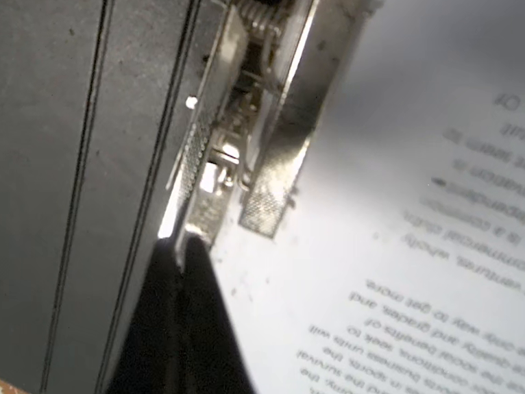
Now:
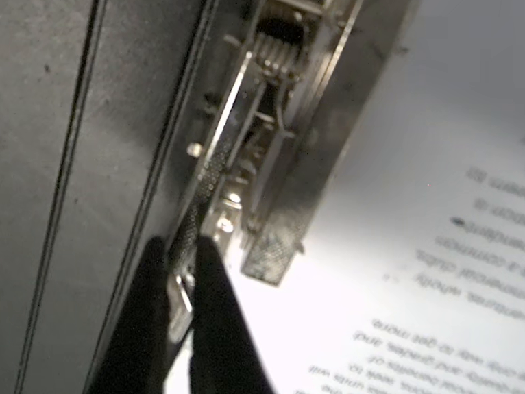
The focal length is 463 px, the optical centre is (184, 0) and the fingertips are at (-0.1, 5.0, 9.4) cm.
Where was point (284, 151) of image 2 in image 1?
[271, 108]
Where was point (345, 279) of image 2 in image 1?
[336, 235]
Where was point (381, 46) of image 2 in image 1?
[349, 8]
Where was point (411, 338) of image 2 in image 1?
[405, 302]
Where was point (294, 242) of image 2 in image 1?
[284, 196]
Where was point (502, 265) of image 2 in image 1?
[488, 229]
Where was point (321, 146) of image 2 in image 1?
[301, 103]
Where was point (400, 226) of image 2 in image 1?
[385, 184]
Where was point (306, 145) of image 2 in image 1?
[288, 102]
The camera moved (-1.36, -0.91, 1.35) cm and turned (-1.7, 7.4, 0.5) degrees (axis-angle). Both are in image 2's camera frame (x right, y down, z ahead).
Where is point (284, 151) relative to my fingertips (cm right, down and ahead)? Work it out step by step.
Match in image 1: (271, 108)
Lens distortion: small
With the camera's turn undone = (271, 108) rotated by (1.7, -7.4, -0.5) degrees = (211, 92)
Shift in x = 211 - 284 = -73 px
Pixels from centre = 211 - 184 = 27 px
Depth = (focal length * move right - pixels from centre * move ahead) / shift = (463 * (-1.36) - 27 * 1.35) / (-73) = (-629.68 - 36.45) / (-73) = -666.13 / (-73) = 9.1 cm
Right of the camera ≈ 2.0 cm
Down from the camera ≈ 2.8 cm
Offset = (right, down, depth) - fingertips = (2.0, 2.8, 9.1) - (-0.1, 5.0, 9.4) = (2.1, -2.2, -0.3) cm
Between the fingers? no
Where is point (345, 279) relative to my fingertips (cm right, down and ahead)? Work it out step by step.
Match in image 1: (336, 235)
Lens distortion: small
With the camera's turn undone = (336, 235) rotated by (1.7, -7.4, -0.5) degrees = (272, 210)
Shift in x = 272 - 345 = -73 px
Pixels from centre = 272 - 184 = 88 px
Depth = (focal length * move right - pixels from centre * move ahead) / shift = (463 * (-1.36) - 88 * 1.35) / (-73) = (-629.68 - 118.8) / (-73) = -748.48 / (-73) = 10.3 cm
Right of the camera ≈ 3.6 cm
Down from the camera ≈ 5.8 cm
Offset = (right, down, depth) - fingertips = (3.6, 5.8, 10.3) - (-0.1, 5.0, 9.4) = (3.7, 0.8, 0.9) cm
Between the fingers? maybe
